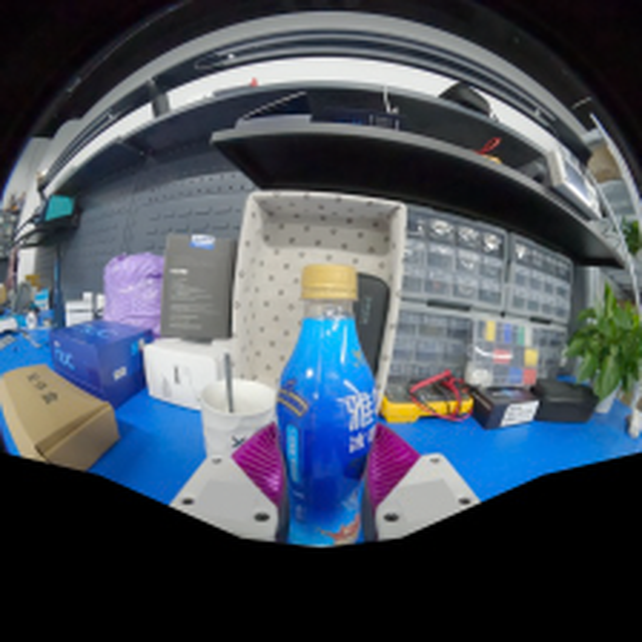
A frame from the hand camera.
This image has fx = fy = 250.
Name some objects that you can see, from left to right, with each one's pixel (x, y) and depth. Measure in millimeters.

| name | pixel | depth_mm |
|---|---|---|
| purple plastic bag | [133, 285] | 404 |
| white box | [176, 371] | 339 |
| dark gray box | [199, 270] | 413 |
| white paper cup | [224, 431] | 199 |
| polka dot fabric bin | [282, 233] | 435 |
| black box | [500, 405] | 329 |

